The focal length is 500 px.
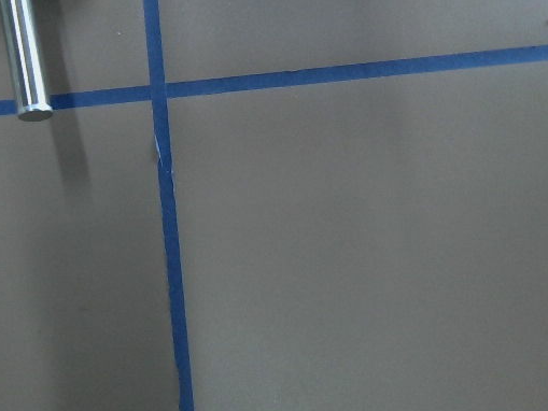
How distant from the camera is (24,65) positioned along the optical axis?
0.268m

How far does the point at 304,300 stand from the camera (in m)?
0.328

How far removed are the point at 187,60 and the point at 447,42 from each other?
0.170 meters

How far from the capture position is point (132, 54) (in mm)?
321

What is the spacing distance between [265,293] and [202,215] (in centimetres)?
6.5

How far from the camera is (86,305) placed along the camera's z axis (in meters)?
0.325

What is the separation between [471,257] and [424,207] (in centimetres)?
4.4

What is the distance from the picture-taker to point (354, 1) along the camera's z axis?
324mm

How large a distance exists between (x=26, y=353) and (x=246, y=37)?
0.833 feet

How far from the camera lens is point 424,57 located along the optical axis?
12.84 inches

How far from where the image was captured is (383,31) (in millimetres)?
325

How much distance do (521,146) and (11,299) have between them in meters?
0.348

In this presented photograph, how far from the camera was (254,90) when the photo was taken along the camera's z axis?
324mm

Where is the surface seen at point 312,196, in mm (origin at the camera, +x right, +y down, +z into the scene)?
(25, -6, 326)

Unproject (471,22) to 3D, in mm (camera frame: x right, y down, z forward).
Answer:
(128, -119, 326)

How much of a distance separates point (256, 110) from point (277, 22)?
0.195 feet

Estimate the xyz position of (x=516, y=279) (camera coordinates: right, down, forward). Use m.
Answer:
(0.156, 0.047, 0.331)

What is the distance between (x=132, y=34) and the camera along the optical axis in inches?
12.61
